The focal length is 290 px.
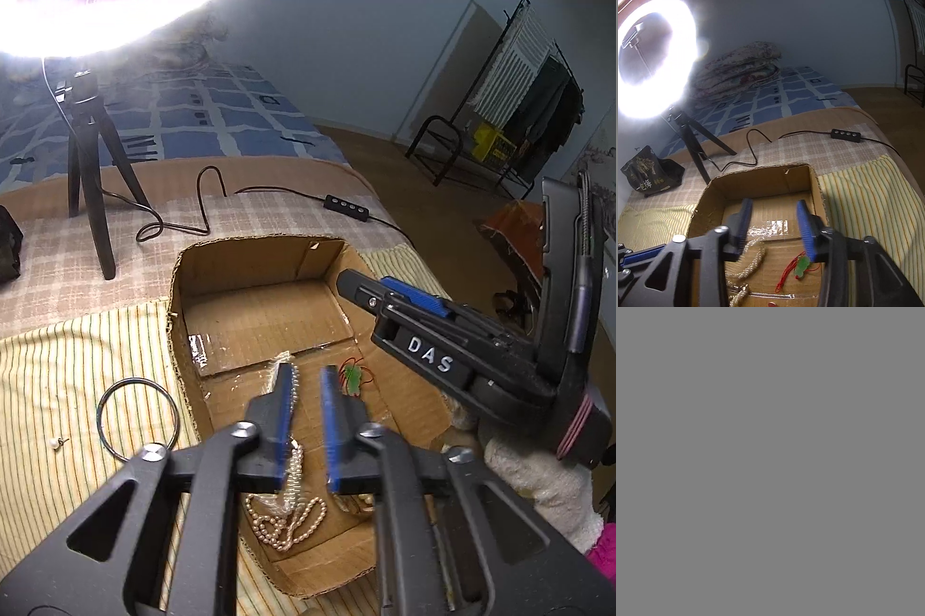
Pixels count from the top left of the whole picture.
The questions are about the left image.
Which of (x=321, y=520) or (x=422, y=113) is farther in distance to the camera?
(x=422, y=113)

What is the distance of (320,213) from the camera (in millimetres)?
402

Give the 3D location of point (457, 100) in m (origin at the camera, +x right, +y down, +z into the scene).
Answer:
(1.121, -1.531, 1.549)

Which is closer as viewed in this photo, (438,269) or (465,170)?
(438,269)

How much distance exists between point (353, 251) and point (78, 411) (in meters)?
0.285

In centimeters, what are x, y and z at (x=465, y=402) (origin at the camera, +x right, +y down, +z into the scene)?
(5.9, 3.6, 9.5)

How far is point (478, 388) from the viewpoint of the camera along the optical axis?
9.3 centimetres

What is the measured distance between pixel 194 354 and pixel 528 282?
1597mm

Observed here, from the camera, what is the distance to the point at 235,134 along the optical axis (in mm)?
511

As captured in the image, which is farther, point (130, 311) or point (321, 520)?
point (130, 311)

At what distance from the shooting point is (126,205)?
30.1 cm

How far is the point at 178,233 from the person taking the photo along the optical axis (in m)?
0.302

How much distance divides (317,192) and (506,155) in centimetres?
206.7

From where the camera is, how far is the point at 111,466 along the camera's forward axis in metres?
0.158

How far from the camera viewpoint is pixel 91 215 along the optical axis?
210mm

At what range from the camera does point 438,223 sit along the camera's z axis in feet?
4.132

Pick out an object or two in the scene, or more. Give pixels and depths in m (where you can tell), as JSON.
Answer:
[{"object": "open cardboard box", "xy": [258, 308], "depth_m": 0.271}, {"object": "metal bangle", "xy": [136, 420]}, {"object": "tripod", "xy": [89, 157], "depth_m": 0.177}, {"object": "pearl necklace", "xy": [290, 516]}, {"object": "small pearl earring", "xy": [54, 443]}]

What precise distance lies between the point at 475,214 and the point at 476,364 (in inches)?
72.41
